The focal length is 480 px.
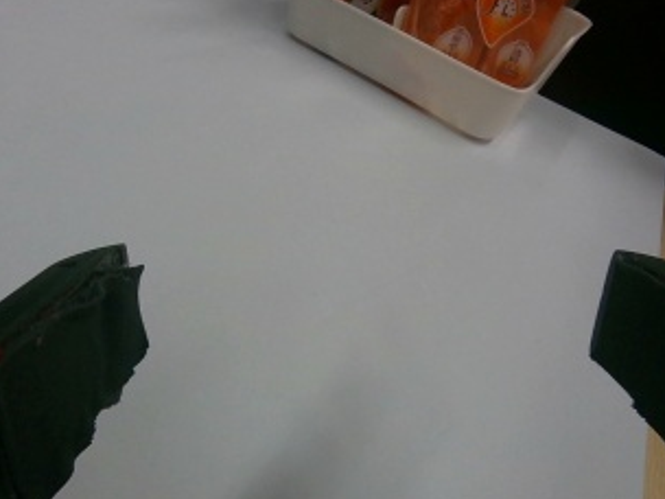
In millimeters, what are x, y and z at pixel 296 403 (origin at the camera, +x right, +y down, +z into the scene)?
(-13, 57, 174)

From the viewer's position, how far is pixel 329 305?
213 millimetres

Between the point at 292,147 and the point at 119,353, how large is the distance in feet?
0.768

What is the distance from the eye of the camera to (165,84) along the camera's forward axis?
305mm

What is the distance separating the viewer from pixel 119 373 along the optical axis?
77mm

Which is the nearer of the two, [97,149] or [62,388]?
[62,388]

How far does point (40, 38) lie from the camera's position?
30.1 centimetres

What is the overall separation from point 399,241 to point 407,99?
179 mm

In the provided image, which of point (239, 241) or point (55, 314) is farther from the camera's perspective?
point (239, 241)

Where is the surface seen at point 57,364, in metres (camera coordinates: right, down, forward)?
(-0.037, 0.015, 0.062)

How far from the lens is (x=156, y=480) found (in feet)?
0.462

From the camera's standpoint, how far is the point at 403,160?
0.327 m

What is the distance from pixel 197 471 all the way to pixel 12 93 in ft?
0.757

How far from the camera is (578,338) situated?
250mm

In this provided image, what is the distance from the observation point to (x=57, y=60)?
288 millimetres

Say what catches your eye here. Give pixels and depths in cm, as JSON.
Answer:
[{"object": "bin", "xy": [436, 79], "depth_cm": 36.7}]

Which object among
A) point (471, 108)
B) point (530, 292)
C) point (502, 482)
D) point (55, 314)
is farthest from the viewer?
point (471, 108)

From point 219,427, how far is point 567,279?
0.730ft
